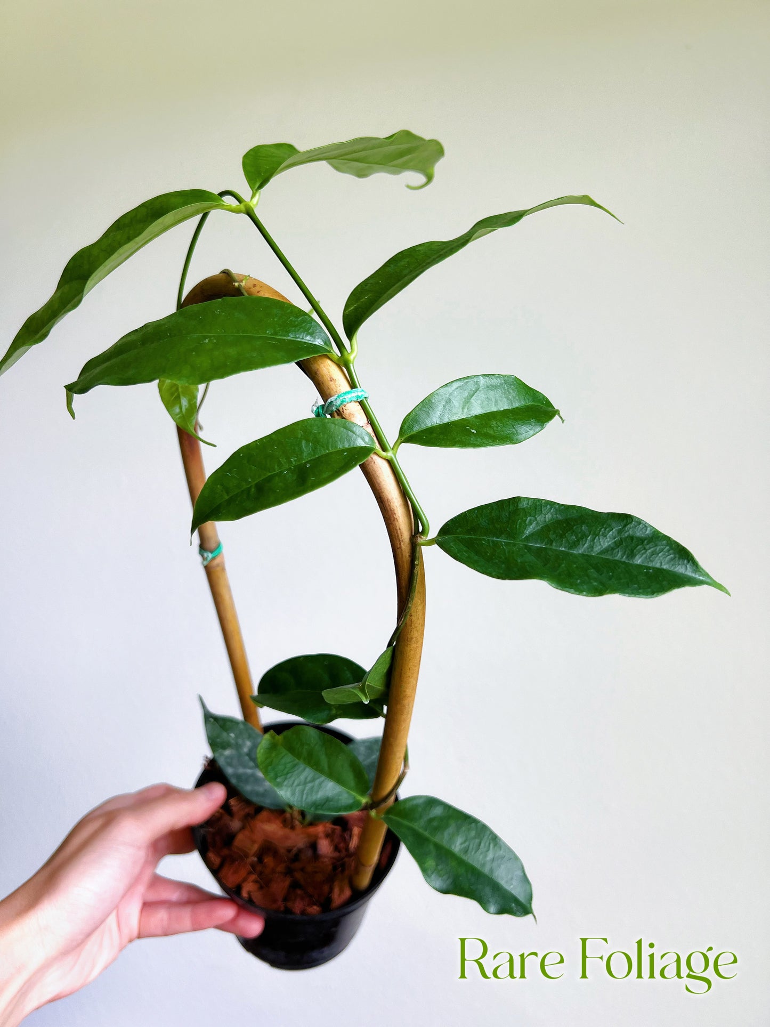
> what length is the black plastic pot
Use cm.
14
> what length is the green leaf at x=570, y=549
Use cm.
11
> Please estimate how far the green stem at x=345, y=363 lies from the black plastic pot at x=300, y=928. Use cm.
33
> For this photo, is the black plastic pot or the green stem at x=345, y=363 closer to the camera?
green stem
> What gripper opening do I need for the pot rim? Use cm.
11
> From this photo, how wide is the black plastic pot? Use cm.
9
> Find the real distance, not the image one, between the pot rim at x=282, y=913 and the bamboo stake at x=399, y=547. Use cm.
25
